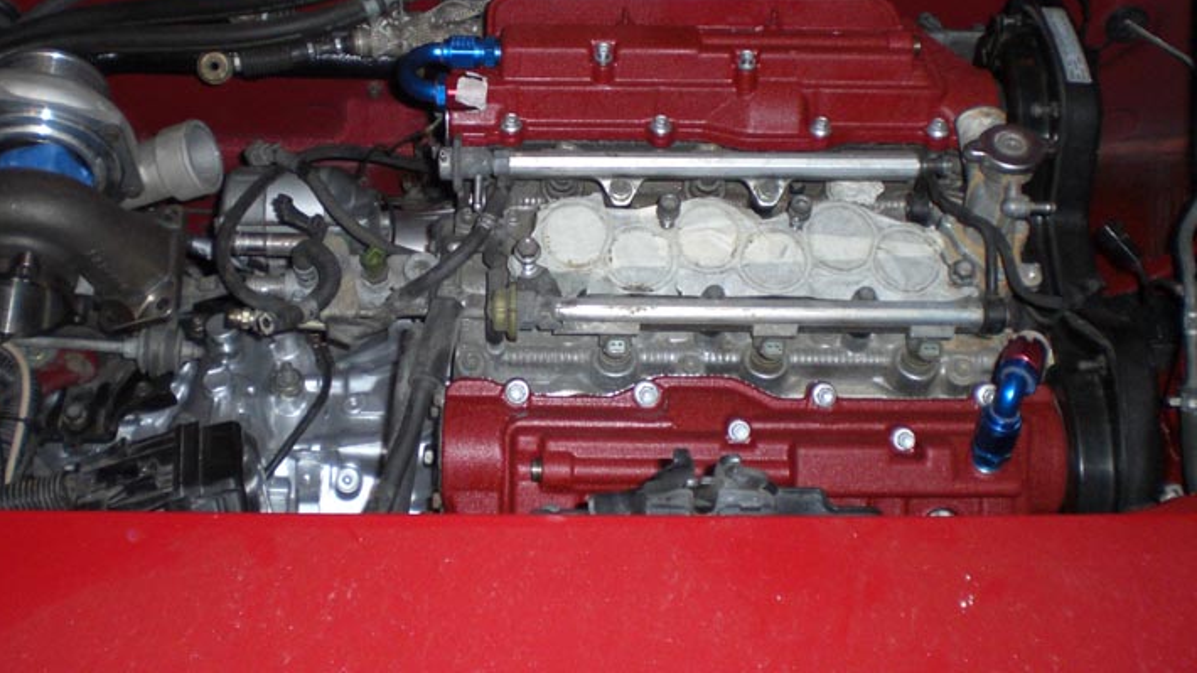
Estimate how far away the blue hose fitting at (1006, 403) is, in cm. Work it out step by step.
Edge pixels: (1033, 334), (979, 472)
Real size ≈ 9.2 cm
Apparent size = √((1033 - 979)² + (472 - 334)²) = 148 px
Focal length ≈ 1480 px
Distance from the camera = focal length · real size / apparent size = 1480 · 9.2 / 148 = 92.0 cm
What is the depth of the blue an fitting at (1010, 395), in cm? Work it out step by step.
Edge pixels: (1031, 334), (984, 473)
Real size ≈ 9.1 cm
Apparent size = √((1031 - 984)² + (473 - 334)²) = 147 px
Distance from the camera = focal length · real size / apparent size = 1480 · 9.1 / 147 = 91.6 cm
